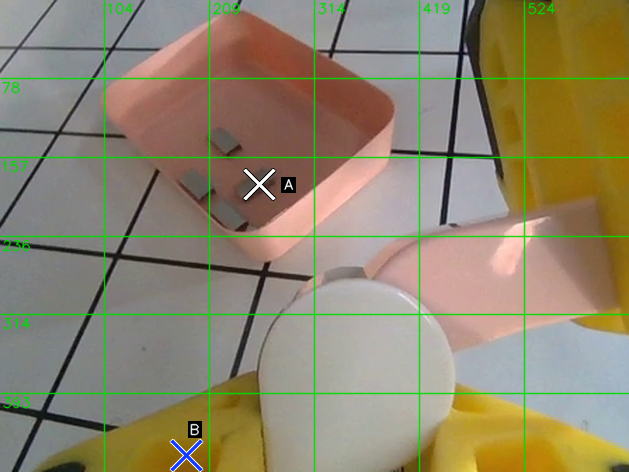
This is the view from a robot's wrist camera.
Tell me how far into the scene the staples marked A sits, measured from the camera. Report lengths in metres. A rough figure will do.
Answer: 0.36
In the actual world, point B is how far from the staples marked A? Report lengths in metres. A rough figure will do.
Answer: 0.29
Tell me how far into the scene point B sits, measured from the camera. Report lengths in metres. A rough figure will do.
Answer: 0.07
